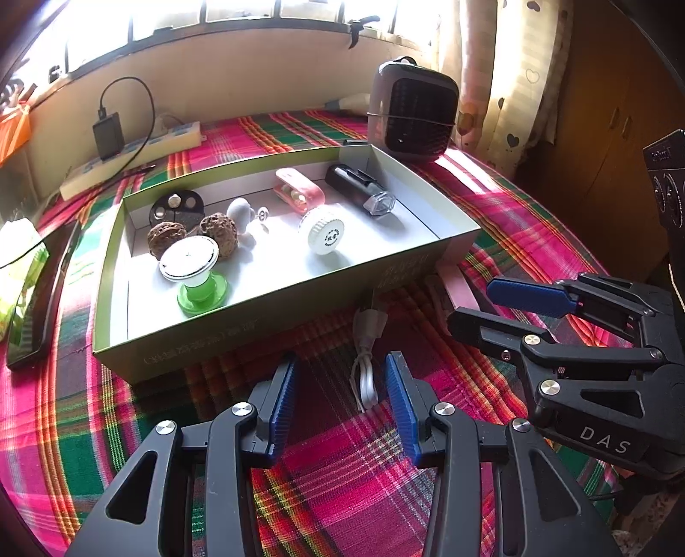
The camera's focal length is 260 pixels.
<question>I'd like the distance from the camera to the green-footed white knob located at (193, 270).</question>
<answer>About 114 millimeters.</answer>
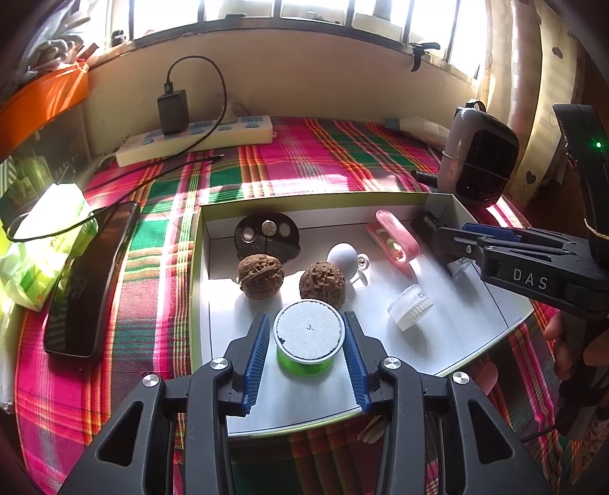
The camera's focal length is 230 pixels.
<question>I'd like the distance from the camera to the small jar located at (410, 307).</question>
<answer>About 137 millimeters.</answer>
